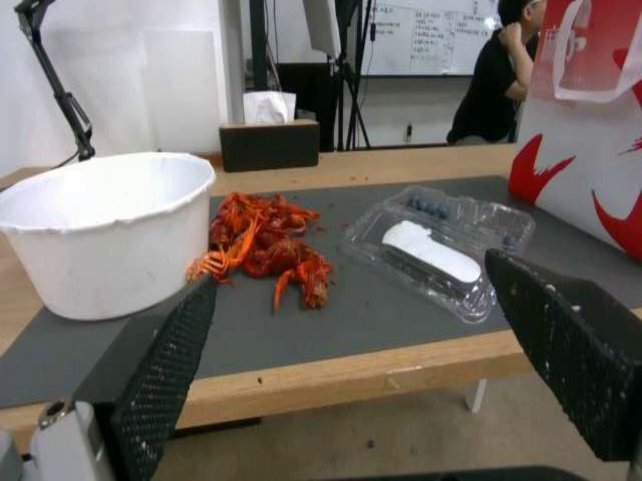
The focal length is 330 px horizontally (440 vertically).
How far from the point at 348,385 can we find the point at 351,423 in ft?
3.276

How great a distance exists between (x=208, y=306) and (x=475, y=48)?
322.0cm

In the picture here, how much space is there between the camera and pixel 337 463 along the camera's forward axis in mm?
1085

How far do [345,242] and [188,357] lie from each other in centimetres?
37.0

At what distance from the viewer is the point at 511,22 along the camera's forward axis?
173.7 centimetres

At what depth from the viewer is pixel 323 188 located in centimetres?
67.2

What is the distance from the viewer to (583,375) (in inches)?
2.92

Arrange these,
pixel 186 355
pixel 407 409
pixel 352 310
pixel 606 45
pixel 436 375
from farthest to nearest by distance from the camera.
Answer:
pixel 407 409 > pixel 606 45 > pixel 352 310 > pixel 436 375 > pixel 186 355

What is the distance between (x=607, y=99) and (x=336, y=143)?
97.81 inches

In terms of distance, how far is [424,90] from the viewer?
305.7 centimetres

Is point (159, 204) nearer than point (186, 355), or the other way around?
point (186, 355)

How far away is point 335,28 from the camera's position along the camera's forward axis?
126.9cm

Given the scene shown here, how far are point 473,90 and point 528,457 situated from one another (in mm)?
1500

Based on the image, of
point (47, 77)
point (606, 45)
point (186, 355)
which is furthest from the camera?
point (47, 77)

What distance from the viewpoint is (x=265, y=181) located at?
717 millimetres

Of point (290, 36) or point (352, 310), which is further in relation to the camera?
point (290, 36)

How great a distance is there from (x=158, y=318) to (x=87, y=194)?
0.452 metres

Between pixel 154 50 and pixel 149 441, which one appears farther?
pixel 154 50

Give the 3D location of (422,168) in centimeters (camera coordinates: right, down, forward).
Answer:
(24.7, -13.5, 78.2)

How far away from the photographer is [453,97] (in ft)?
10.262

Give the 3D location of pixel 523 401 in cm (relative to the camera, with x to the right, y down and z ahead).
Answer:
(80.4, 47.1, 127.8)

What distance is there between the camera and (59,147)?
30.43 inches

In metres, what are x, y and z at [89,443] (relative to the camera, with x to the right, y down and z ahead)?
(-0.045, 0.029, 0.062)
